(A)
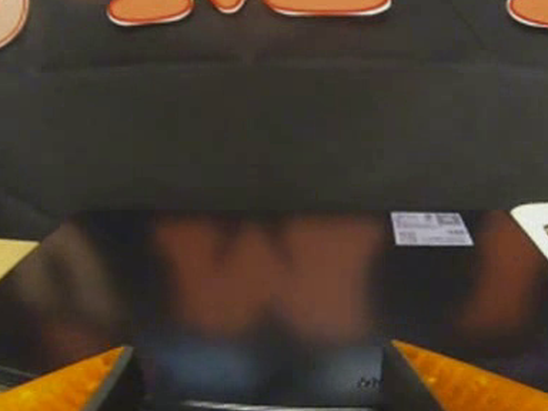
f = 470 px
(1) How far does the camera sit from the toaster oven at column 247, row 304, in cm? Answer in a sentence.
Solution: The toaster oven at column 247, row 304 has a depth from the camera of 24.5 centimeters.
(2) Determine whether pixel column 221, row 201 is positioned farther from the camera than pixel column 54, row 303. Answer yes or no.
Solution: Yes.
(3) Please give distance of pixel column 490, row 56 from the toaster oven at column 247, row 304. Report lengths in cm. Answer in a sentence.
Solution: The toaster oven at column 247, row 304 lies at a distance from pixel column 490, row 56 of about 45.4 centimeters.
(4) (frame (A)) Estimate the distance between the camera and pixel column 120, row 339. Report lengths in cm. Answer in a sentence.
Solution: The range from the camera to pixel column 120, row 339 is 21.9 centimeters.
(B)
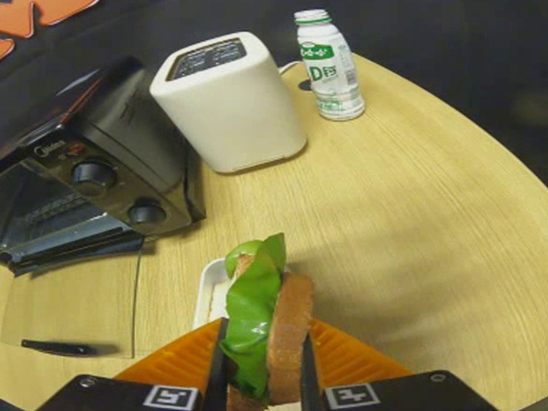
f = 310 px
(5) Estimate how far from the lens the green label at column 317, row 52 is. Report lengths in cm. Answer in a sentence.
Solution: Along the camera's viewing axis, the green label at column 317, row 52 is 30.4 centimeters out.
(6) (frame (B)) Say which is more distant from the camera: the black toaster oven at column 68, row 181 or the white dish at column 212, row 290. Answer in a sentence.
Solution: Looking at the black toaster oven at column 68, row 181 and the white dish at column 212, row 290, the one further back is the white dish.
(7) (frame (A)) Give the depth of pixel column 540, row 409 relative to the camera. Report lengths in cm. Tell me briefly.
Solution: The scene depth at pixel column 540, row 409 is 9.8 centimeters.
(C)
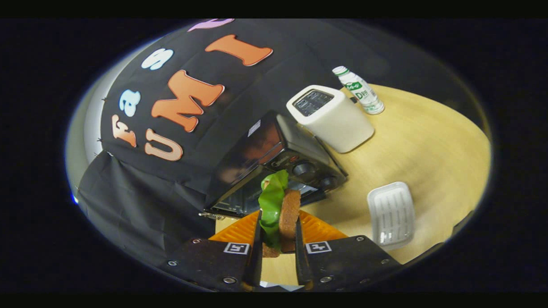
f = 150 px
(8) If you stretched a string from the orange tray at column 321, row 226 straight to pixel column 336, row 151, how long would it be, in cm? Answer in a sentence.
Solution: A string stretched from the orange tray at column 321, row 226 to pixel column 336, row 151 would measure 25.8 centimeters.
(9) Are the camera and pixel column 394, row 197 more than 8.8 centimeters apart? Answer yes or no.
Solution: Yes.
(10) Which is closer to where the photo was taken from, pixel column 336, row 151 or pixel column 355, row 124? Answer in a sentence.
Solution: Pixel column 336, row 151 and pixel column 355, row 124 differ in depth, and the closer of them is pixel column 355, row 124.
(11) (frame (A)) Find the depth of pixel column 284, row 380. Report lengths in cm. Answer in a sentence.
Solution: The distance from the camera to pixel column 284, row 380 is 19.0 centimeters.
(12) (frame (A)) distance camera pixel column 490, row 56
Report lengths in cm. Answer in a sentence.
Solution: Seen from the camera, pixel column 490, row 56 lies at a depth of 49.2 centimeters.
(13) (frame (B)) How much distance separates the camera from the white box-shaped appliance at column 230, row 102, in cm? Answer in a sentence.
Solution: The depth of the white box-shaped appliance at column 230, row 102 is 26.8 centimeters.
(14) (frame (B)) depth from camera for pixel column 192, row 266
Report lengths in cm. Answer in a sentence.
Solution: The camera's distance to pixel column 192, row 266 comes out to 28.9 centimeters.
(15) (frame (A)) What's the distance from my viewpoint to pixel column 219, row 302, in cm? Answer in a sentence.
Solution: Pixel column 219, row 302 lies at roughly 24.9 centimeters from the camera.
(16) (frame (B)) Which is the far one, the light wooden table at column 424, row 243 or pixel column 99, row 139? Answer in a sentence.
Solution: Between the light wooden table at column 424, row 243 and pixel column 99, row 139, the one lying at greater depth is the light wooden table at column 424, row 243.
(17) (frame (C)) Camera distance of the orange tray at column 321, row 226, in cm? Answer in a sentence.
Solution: The camera's distance to the orange tray at column 321, row 226 comes out to 9.3 centimeters.
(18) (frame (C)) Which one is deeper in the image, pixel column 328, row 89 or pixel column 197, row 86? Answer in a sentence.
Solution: As for pixel column 197, row 86 and pixel column 328, row 89, the farther away is pixel column 197, row 86.
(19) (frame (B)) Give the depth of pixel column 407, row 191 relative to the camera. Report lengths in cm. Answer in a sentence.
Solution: From where the picture was taken, pixel column 407, row 191 is about 27.8 centimeters away.
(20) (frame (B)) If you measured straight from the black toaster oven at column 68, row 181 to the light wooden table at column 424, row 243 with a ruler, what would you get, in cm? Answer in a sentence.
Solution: Measured in 3D, the distance from the black toaster oven at column 68, row 181 to the light wooden table at column 424, row 243 is 30.0 centimeters.
